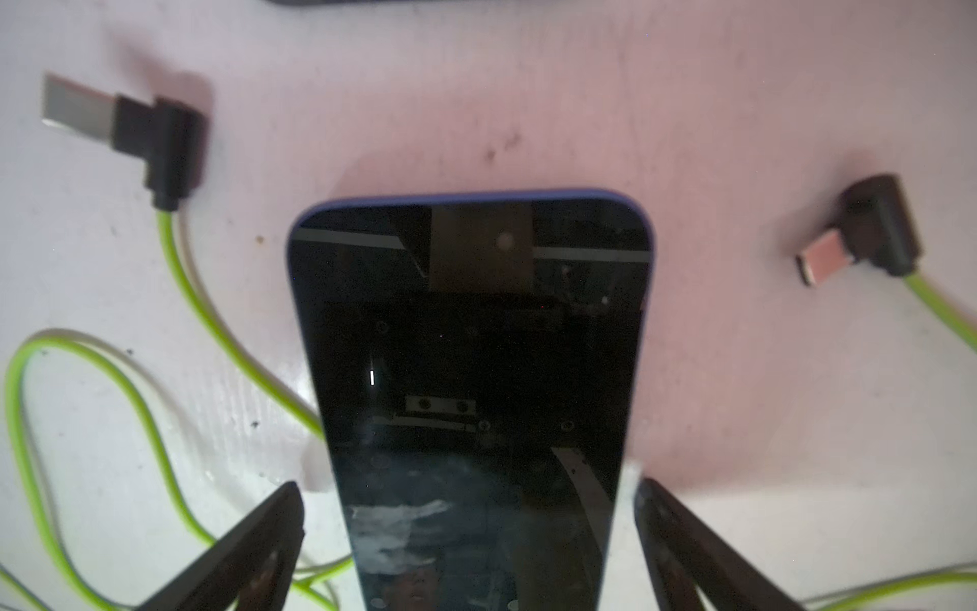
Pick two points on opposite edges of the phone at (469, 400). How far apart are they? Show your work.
Actual span ≈ 7.3 cm
Edges: (318, 400), (630, 400)
Span in pixels = 630 − 318 = 312 px
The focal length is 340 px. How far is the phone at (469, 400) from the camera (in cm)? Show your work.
Depth = focal length × actual span / span in pixels = 340 × 7.3 / 312 = 8.0 cm
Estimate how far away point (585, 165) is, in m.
0.070
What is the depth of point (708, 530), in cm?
7.6
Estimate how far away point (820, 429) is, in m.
0.090
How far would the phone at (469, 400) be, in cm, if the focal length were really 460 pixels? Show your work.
Depth = focal length × actual span / span in pixels = 460 × 7.3 / 312 = 10.8 cm
